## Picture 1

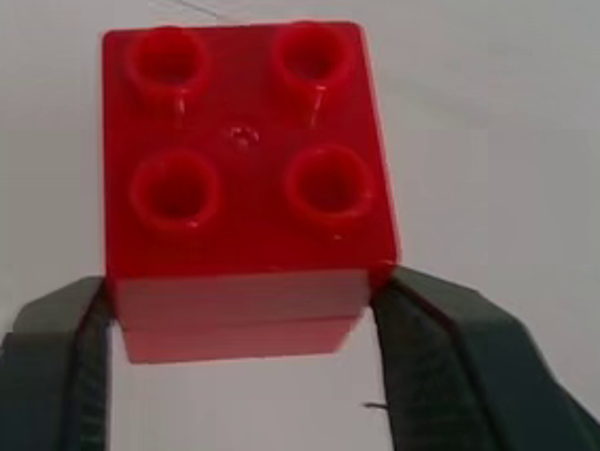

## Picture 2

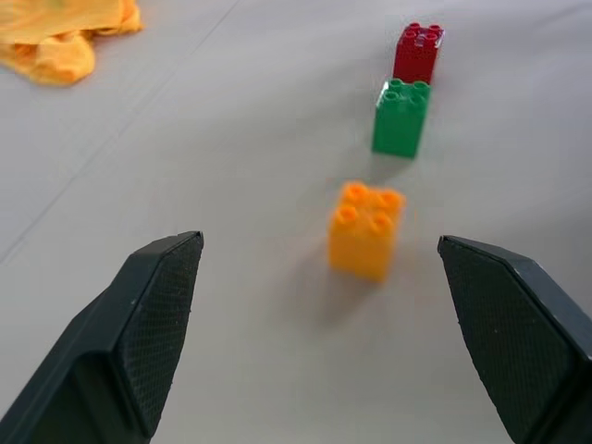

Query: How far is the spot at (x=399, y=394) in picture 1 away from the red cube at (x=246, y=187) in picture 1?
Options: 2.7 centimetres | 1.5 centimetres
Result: 2.7 centimetres
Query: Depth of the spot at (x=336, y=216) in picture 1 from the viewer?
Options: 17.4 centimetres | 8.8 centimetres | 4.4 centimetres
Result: 8.8 centimetres
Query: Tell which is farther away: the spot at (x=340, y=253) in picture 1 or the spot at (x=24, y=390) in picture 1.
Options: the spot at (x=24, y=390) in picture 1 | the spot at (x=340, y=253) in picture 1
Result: the spot at (x=340, y=253) in picture 1
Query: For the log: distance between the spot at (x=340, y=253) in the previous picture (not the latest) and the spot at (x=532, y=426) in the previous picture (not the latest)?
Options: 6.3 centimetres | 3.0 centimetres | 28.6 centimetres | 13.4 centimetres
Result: 3.0 centimetres
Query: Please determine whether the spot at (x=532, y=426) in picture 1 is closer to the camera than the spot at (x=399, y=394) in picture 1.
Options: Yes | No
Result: Yes
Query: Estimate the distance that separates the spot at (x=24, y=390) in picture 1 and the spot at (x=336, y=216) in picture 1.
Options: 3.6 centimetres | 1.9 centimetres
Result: 3.6 centimetres
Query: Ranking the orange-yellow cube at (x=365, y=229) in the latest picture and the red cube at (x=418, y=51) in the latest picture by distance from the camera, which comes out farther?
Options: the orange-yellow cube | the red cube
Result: the red cube
